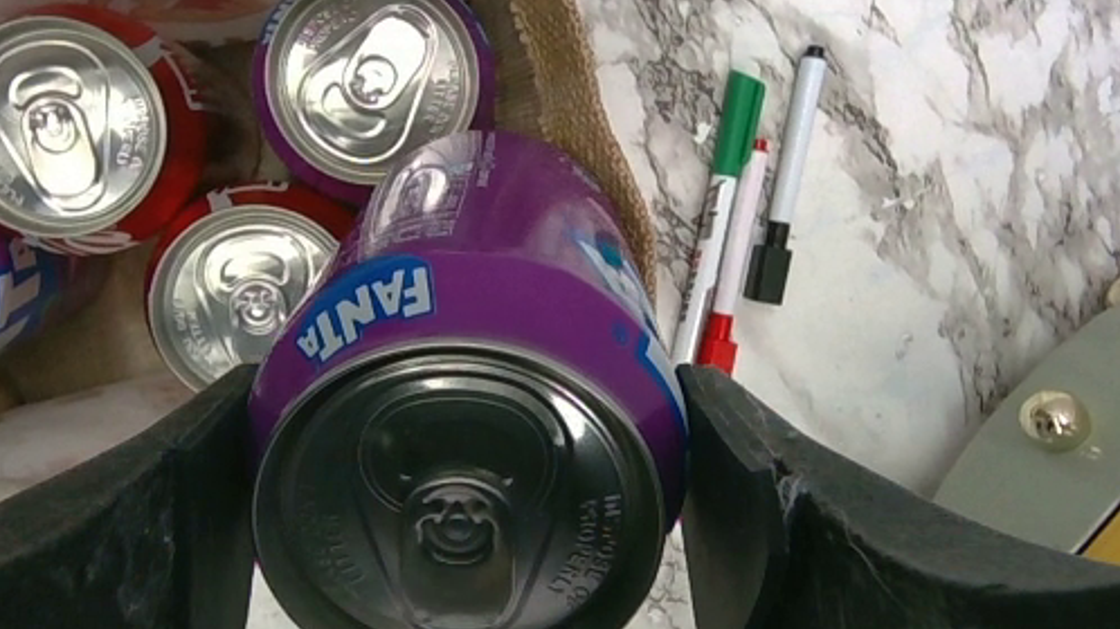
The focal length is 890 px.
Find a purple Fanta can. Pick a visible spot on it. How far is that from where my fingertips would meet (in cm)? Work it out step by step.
Where the fingertips would meet: at (476, 378), depth ≈ 14.9 cm
Purple Fanta can: at (471, 421), depth ≈ 11.0 cm
Forward = object depth - fingertip depth = 11.0 - 14.9 = -3.9 cm
Right of the fingertips ≈ 0.1 cm
Down from the fingertips ≈ 0.1 cm
Total distance = sqrt(forward^2 + right^2 + down^2) = sqrt((-3.9)^2 + 0.1^2 + 0.1^2) = 3.9 cm
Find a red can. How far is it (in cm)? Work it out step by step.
Position in the image: (70, 108)
Edge pixels: (15, 231), (135, 20)
Apparent span = sqrt((135 - 15)^2 + (231 - 20)^2) = 243 px
Actual span ≈ 6.0 cm
Distance = focal length * actual span / apparent span = 890 * 6.0 / 243 = 22.0 cm
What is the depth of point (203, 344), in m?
0.227
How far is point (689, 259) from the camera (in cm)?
36.0
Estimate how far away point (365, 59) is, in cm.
22.4
